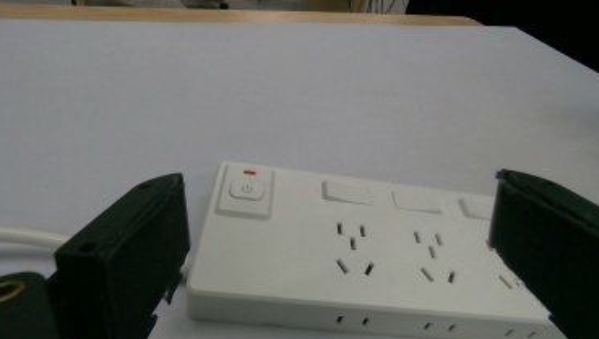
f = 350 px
Of the power strip at (364, 257) and the surface at (140, 253), the camera is closer to the surface at (140, 253).
The surface at (17, 31) has a depth from the camera of 33 cm.
Measured in 3D, the distance from the surface at (356, 271) to the surface at (140, 253) is 12 cm.
